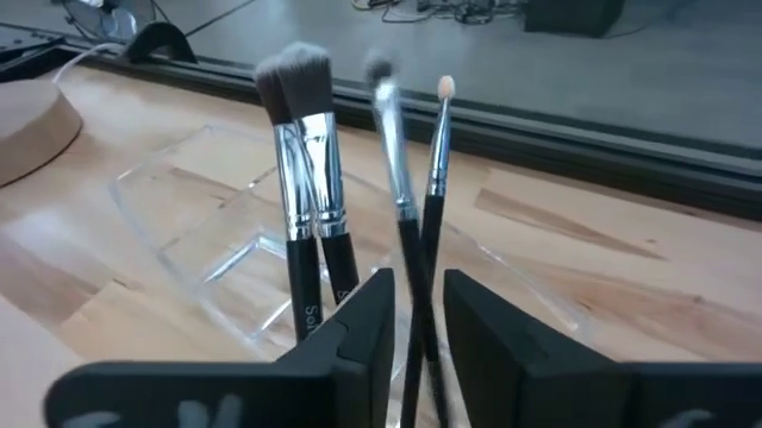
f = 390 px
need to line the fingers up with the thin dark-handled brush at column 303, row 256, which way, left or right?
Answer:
Left
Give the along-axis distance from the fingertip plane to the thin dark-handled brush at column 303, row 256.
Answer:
1.5 in
